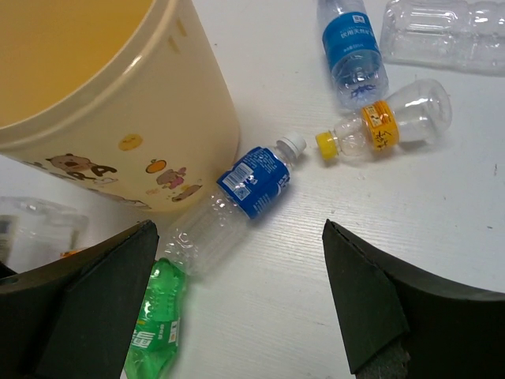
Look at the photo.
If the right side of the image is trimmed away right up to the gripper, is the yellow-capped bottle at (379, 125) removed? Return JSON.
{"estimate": "yes"}

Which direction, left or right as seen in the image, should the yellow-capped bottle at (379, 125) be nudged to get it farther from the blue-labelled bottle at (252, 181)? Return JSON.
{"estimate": "right"}

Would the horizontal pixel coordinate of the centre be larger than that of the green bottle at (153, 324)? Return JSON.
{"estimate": "yes"}

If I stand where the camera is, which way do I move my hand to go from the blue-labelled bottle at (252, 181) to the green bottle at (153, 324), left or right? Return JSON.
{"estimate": "left"}

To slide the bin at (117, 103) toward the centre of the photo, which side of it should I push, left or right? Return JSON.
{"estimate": "left"}

